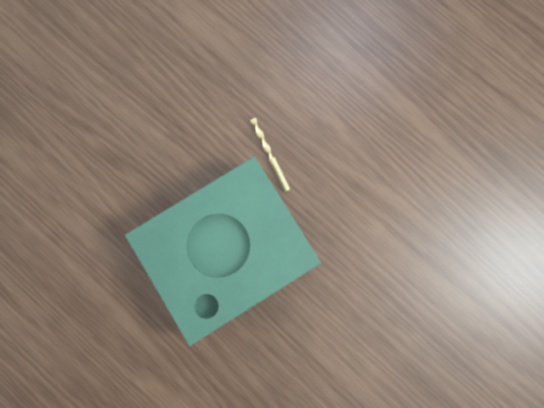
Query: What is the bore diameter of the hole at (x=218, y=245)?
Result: 1.5 inches.
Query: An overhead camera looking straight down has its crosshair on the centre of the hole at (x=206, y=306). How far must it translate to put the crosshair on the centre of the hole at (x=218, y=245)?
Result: 1.4 inches.
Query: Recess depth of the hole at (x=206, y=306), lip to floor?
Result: 0.3 inches.
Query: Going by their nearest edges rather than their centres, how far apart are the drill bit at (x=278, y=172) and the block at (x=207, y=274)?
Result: 0.3 inches.
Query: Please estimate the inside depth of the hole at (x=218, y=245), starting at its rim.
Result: 0.2 inches.
